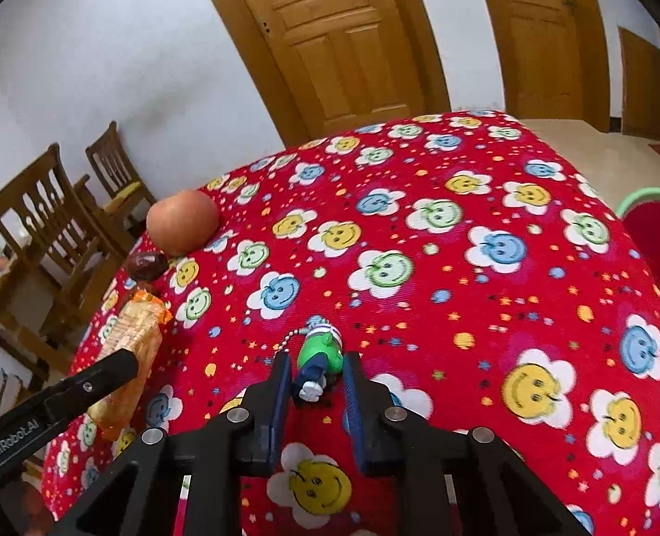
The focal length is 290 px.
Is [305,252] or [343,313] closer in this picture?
[343,313]

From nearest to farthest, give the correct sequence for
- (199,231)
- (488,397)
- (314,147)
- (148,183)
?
(488,397)
(199,231)
(314,147)
(148,183)

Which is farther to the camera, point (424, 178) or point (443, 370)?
point (424, 178)

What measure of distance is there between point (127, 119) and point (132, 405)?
1.955 metres

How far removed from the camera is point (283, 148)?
1561 mm

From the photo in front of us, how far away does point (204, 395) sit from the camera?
0.147 meters

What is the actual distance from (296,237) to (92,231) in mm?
1107

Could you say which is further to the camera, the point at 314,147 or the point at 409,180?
the point at 314,147

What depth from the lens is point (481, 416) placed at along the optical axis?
0.097 metres

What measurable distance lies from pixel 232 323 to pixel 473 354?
0.148m

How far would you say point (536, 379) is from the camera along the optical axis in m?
0.097

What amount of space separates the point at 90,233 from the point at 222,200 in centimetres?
96.6

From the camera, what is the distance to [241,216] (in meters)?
0.279

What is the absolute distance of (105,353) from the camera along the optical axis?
0.133 meters

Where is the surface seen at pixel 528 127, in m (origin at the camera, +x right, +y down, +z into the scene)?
(1.256, -0.911, 1.318)

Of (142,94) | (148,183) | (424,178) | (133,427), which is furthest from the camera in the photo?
(148,183)

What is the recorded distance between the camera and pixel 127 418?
4.68 inches

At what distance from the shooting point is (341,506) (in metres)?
0.088

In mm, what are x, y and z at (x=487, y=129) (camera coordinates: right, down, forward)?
(173, -154, 252)

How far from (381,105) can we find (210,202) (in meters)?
1.630

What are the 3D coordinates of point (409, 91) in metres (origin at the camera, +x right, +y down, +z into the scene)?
(0.482, -1.069, 1.442)

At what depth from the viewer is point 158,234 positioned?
0.817 feet

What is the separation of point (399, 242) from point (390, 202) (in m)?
0.045
